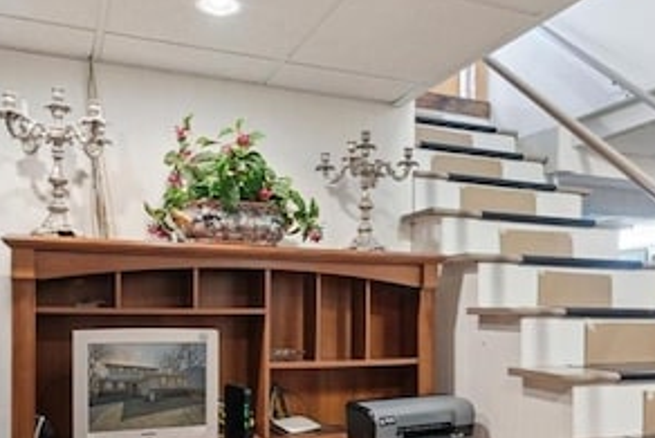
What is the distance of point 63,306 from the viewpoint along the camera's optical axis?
2.26 m

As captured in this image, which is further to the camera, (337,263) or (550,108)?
(550,108)

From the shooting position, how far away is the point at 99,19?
7.24ft

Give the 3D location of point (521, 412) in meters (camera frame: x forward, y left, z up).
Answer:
(2.20, -0.73, -0.73)

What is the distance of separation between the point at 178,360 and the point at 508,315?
1.24m

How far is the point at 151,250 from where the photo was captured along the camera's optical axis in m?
2.16

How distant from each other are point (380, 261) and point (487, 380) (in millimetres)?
652

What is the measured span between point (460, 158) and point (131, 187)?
166 centimetres

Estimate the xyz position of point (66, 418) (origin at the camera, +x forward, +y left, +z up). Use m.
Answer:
(2.20, 1.00, -0.77)

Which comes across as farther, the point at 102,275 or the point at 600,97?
the point at 600,97

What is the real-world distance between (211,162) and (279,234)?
0.37m

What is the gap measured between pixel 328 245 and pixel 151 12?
1198mm

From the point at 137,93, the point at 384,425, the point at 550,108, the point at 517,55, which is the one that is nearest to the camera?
the point at 384,425

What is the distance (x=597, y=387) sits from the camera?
79.2 inches

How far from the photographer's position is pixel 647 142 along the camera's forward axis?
3.74m

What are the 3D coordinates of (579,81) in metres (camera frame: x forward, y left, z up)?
(3.67, -1.46, 0.76)

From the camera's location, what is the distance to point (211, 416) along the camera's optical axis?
2021mm

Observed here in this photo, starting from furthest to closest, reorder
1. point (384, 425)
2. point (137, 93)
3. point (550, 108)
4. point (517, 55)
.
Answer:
1. point (517, 55)
2. point (550, 108)
3. point (137, 93)
4. point (384, 425)

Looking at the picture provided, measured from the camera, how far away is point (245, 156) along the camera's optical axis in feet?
7.83

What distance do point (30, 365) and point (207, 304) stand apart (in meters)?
0.72

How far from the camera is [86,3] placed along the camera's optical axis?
2.10m

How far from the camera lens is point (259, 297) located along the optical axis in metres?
2.48

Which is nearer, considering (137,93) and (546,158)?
(137,93)
